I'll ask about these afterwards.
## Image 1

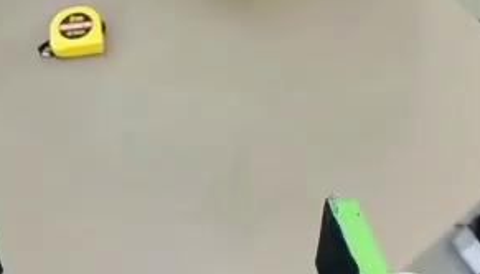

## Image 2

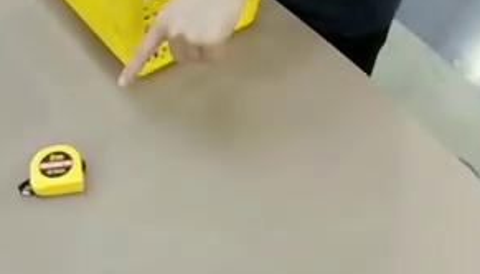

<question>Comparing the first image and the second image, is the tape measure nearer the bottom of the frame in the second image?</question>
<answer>yes</answer>
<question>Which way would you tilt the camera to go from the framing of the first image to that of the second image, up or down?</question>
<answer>up</answer>
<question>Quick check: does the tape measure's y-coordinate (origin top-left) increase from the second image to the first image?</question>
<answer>no</answer>
